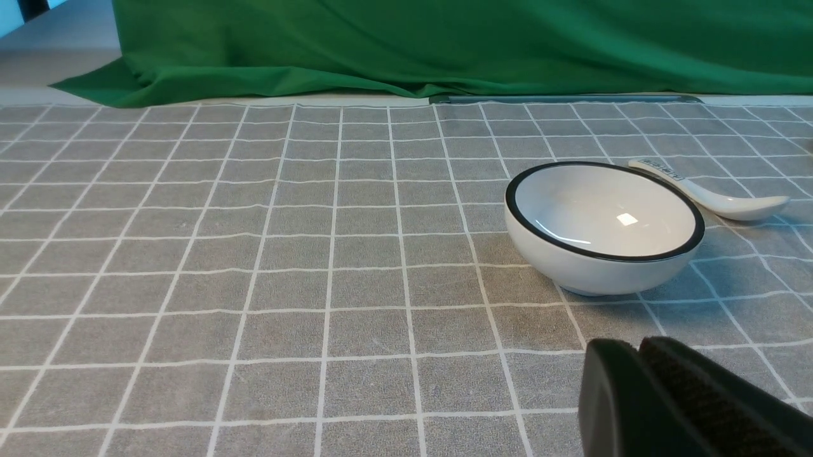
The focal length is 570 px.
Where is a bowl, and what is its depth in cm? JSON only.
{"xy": [608, 229], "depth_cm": 37.2}
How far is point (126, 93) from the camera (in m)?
0.586
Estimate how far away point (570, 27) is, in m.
0.604
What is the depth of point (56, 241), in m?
0.385
